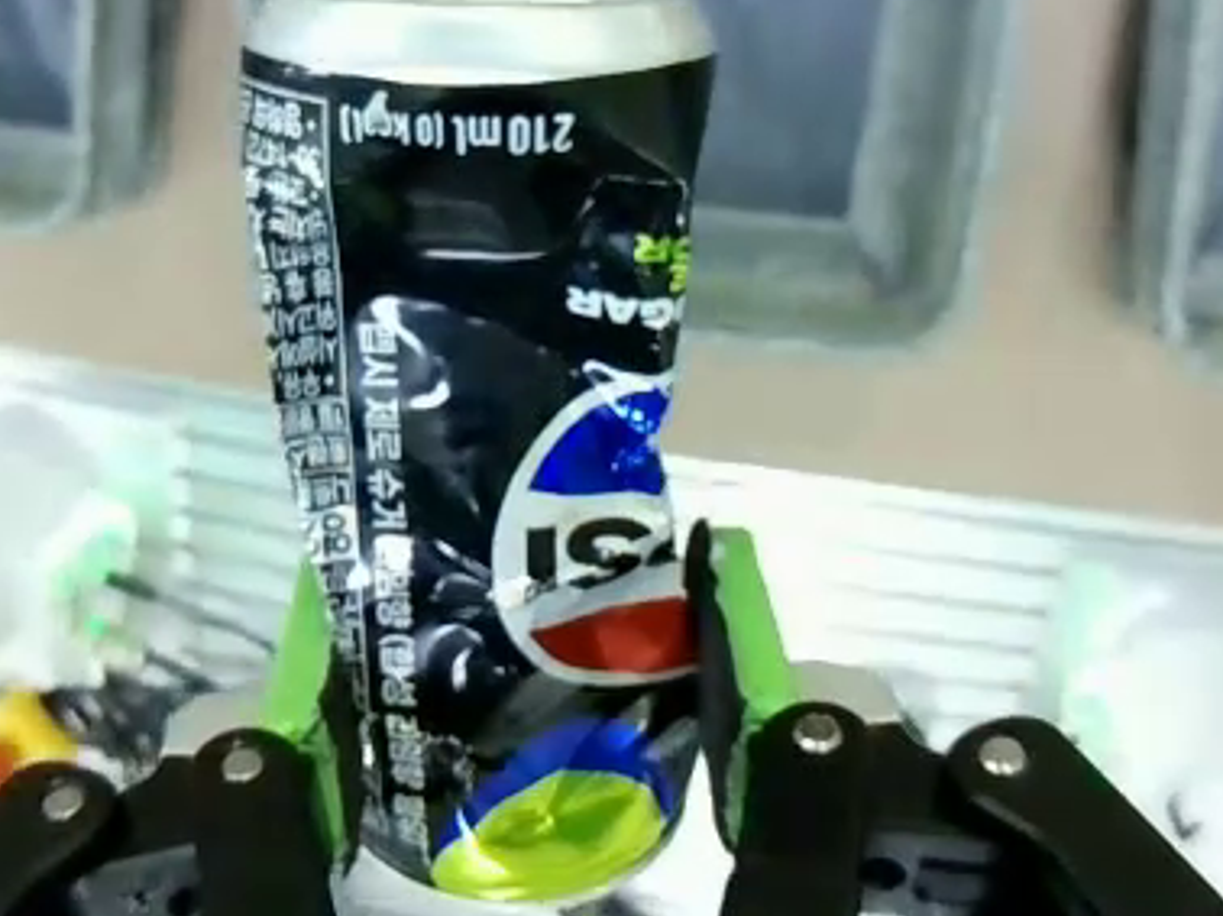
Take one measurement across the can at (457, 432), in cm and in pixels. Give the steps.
Actual size ≈ 3.7 cm
Edges: (283, 428), (659, 437)
Apparent size = sqrt((659 - 283)^2 + (437 - 428)^2) = 376 px
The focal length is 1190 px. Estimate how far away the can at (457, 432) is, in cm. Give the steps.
Depth = focal length * actual size / apparent size = 1190 * 3.7 / 376 = 11.7 cm
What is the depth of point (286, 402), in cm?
11.6
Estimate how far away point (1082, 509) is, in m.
0.519
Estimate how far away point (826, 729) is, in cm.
10.3
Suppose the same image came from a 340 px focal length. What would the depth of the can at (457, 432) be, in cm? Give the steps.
Depth = focal length * actual size / apparent size = 340 * 3.7 / 376 = 3.3 cm
